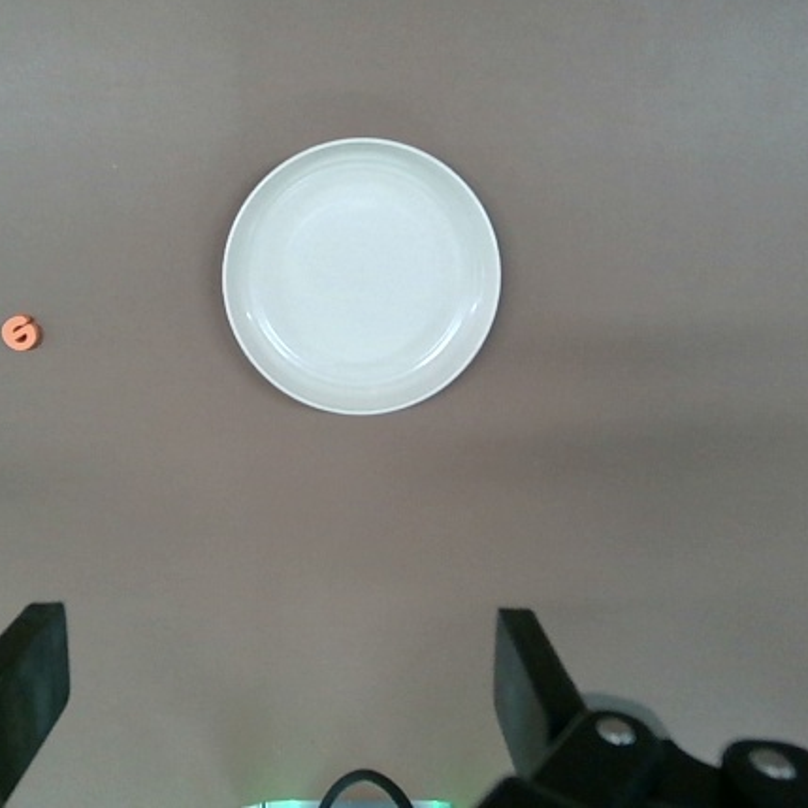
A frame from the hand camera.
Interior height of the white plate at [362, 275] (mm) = 18
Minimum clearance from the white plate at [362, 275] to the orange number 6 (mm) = 147
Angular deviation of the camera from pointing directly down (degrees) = 18
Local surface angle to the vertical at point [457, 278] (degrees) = 68
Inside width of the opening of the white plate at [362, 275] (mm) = 186
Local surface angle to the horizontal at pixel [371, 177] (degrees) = 20
